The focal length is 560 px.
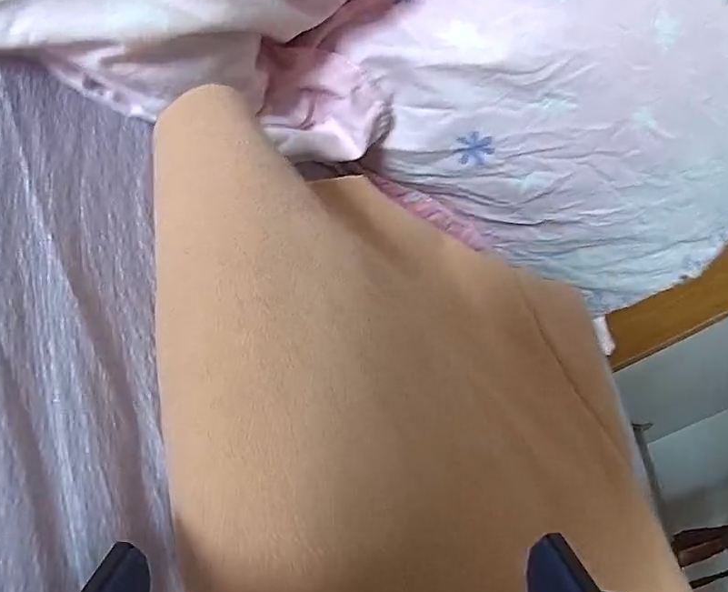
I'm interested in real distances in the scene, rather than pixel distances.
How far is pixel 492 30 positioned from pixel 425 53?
0.035 meters

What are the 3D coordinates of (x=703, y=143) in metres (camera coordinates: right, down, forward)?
(0.227, -0.114, 0.322)

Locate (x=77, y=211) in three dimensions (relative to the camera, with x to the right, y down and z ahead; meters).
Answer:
(-0.091, -0.031, 0.164)

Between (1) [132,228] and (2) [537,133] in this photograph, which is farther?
(2) [537,133]

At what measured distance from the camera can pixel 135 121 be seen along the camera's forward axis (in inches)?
8.09

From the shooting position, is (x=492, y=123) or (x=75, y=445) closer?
(x=75, y=445)

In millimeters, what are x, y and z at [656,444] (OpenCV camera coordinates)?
(2471, 1137, 4119)

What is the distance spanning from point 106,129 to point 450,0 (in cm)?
17.3

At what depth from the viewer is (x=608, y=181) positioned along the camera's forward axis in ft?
1.092

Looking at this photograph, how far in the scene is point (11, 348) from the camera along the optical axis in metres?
0.124

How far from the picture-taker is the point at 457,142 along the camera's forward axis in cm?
29.6

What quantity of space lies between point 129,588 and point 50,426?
5.1cm

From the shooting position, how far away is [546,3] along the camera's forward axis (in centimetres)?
24.3

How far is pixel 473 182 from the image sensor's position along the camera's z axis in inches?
12.90

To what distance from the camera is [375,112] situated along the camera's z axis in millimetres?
271

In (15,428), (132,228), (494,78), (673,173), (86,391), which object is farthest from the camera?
(673,173)

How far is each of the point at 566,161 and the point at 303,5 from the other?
0.582 ft

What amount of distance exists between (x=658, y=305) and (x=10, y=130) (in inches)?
74.95

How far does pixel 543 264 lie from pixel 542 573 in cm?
35.8

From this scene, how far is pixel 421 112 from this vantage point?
0.280 metres

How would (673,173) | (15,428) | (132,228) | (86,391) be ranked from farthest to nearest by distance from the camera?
(673,173)
(132,228)
(86,391)
(15,428)

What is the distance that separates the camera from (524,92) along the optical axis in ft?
0.891

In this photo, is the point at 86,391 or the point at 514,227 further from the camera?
the point at 514,227
